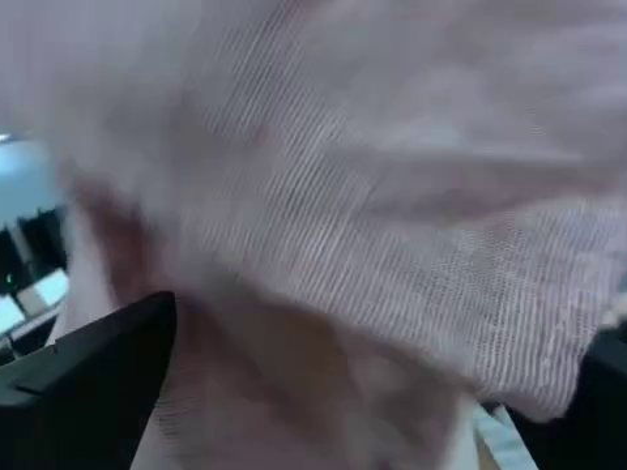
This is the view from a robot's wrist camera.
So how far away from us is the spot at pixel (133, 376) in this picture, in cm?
8.1

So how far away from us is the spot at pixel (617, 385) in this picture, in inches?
2.7

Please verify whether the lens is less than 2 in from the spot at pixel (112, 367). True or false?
false

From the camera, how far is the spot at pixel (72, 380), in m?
0.062

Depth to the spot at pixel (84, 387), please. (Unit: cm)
6.5

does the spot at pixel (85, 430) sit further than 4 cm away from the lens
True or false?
true

